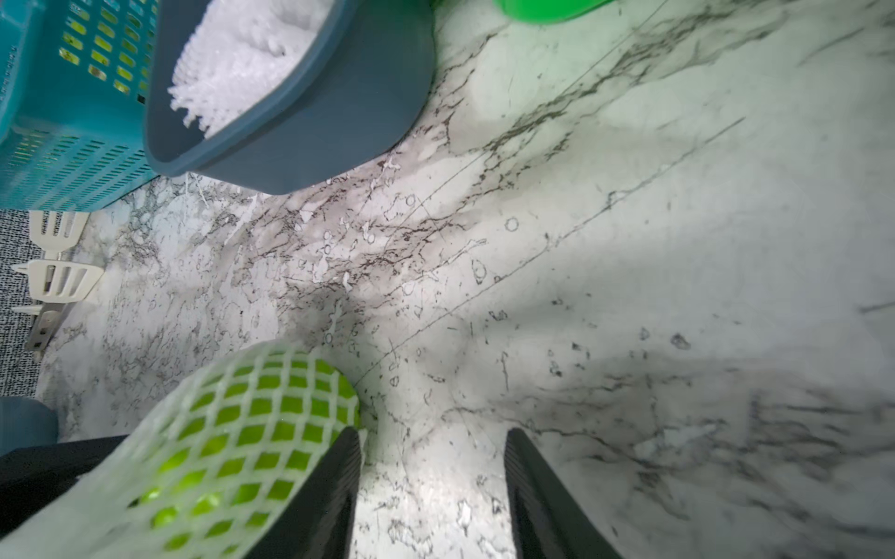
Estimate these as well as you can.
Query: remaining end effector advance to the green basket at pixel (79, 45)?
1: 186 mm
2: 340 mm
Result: 1
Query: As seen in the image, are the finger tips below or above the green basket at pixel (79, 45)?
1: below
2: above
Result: 1
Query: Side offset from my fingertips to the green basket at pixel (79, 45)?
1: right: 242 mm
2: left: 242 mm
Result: 2
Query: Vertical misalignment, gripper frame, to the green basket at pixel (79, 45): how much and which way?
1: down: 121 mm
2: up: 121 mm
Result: 2
